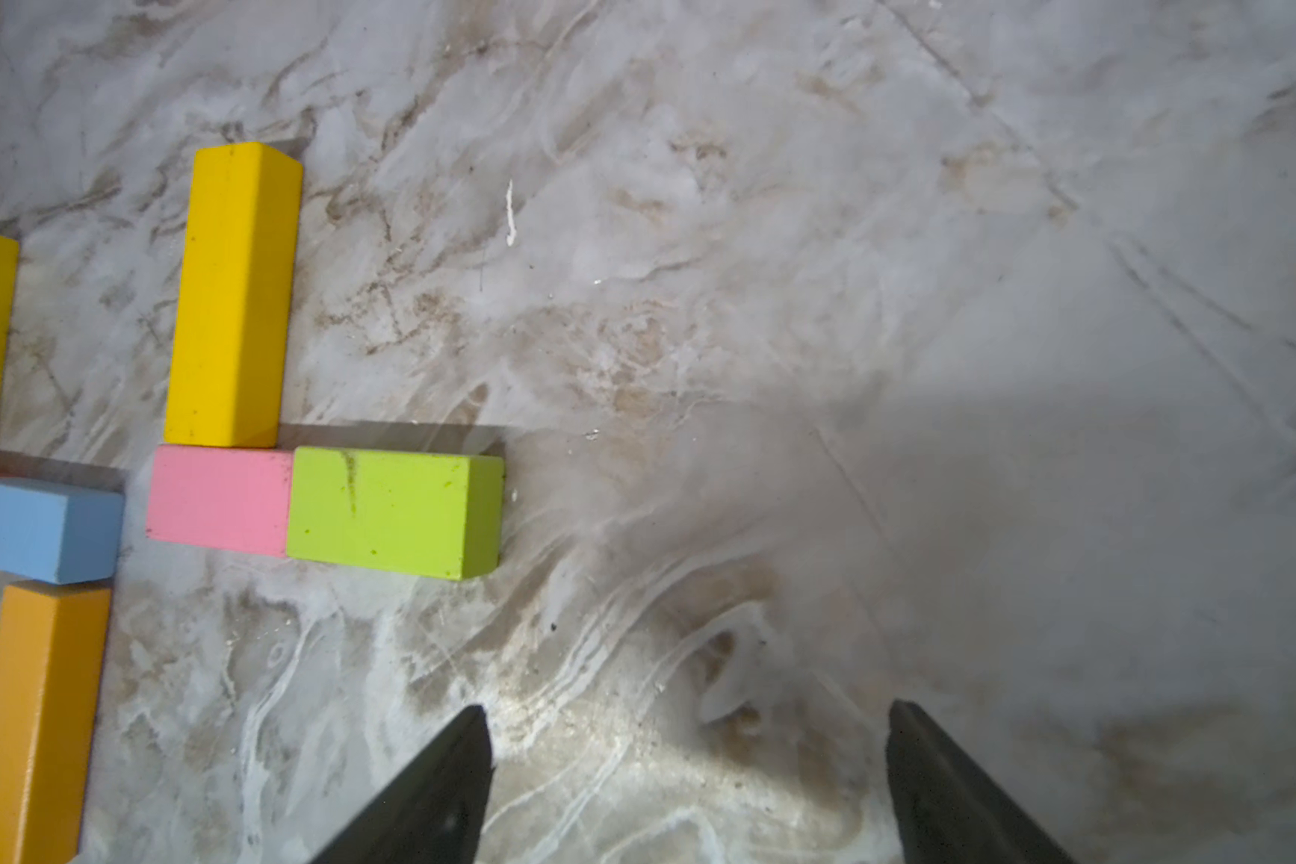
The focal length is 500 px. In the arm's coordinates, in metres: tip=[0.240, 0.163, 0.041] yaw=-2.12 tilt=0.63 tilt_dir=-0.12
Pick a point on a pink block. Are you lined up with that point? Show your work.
Pink block: at (216, 490)
Where the gripper would land, going straight down: (728, 680)
Offset right in the image ≈ -0.152 m
Offset up in the image ≈ 0.042 m
Image right, in the arm's axes = (cos(yaw), sin(yaw)) = (cos(-2.12), sin(-2.12)) = (-0.522, -0.853)
Image up, in the arm's axes = (-sin(yaw), cos(yaw)) = (0.853, -0.522)
Move = offset right × image right + offset up × image up = -0.152 × (-0.522, -0.853) + 0.042 × (0.853, -0.522) = (0.115, 0.108) m
Goal = tip + move = (0.240, 0.163) + (0.115, 0.108) = (0.355, 0.271) m
Length of the move = √(0.115² + 0.108²) = 0.158 m
Lined up (within 0.02 m)? 0.158 ≥ 0.02, so no
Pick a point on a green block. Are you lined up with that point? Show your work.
Green block: at (396, 511)
Where the gripper would land, going straight down: (728, 680)
Offset right in the image ≈ -0.086 m
Offset up in the image ≈ 0.037 m
Image right, in the arm's axes = (cos(yaw), sin(yaw)) = (cos(-2.12), sin(-2.12)) = (-0.522, -0.853)
Image up, in the arm's axes = (-sin(yaw), cos(yaw)) = (0.853, -0.522)
Move = offset right × image right + offset up × image up = -0.086 × (-0.522, -0.853) + 0.037 × (0.853, -0.522) = (0.076, 0.054) m
Goal = tip + move = (0.240, 0.163) + (0.076, 0.054) = (0.316, 0.217) m
Length of the move = √(0.076² + 0.054²) = 0.093 m
Lined up (within 0.02 m)? 0.093 ≥ 0.02, so no
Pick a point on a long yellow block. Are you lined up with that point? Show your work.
Long yellow block: at (241, 231)
Where the gripper would land, going straight down: (728, 680)
Offset right in the image ≈ -0.150 m
Offset up in the image ≈ 0.116 m
Image right, in the arm's axes = (cos(yaw), sin(yaw)) = (cos(-2.12), sin(-2.12)) = (-0.522, -0.853)
Image up, in the arm's axes = (-sin(yaw), cos(yaw)) = (0.853, -0.522)
Move = offset right × image right + offset up × image up = -0.150 × (-0.522, -0.853) + 0.116 × (0.853, -0.522) = (0.177, 0.067) m
Goal = tip + move = (0.240, 0.163) + (0.177, 0.067) = (0.417, 0.230) m
Length of the move = √(0.177² + 0.067²) = 0.189 m
Lined up (within 0.02 m)? 0.189 ≥ 0.02, so no
